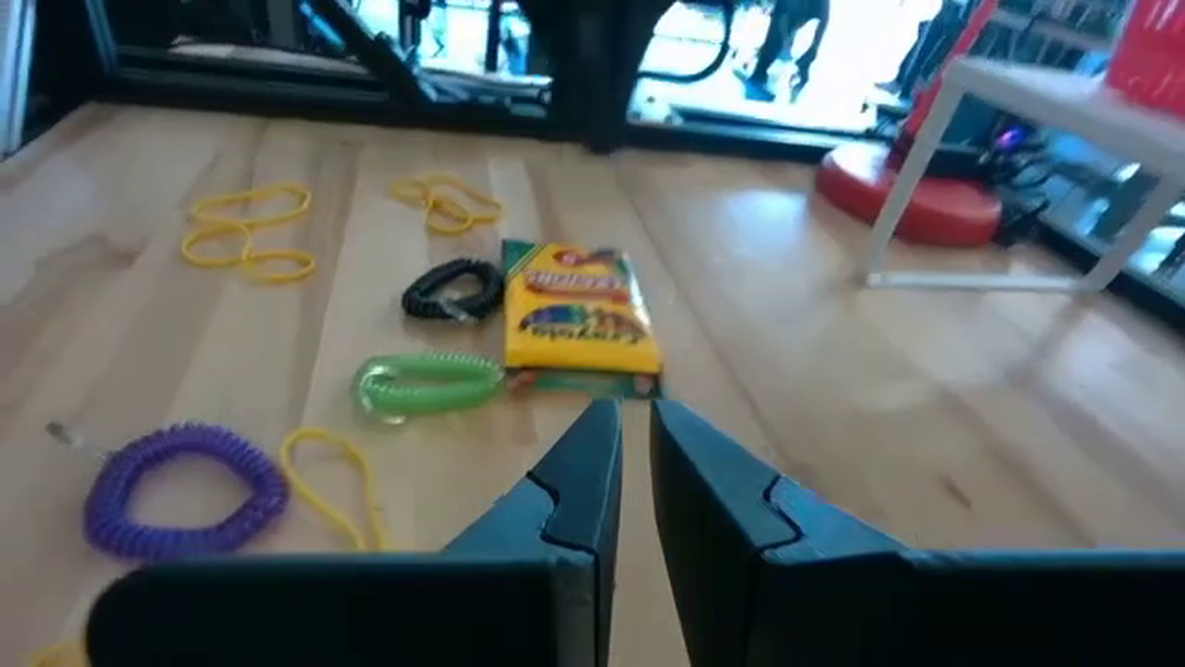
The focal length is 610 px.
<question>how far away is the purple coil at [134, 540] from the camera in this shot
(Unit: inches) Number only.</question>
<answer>6.7</answer>
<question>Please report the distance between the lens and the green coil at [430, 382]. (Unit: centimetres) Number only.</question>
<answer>24.7</answer>
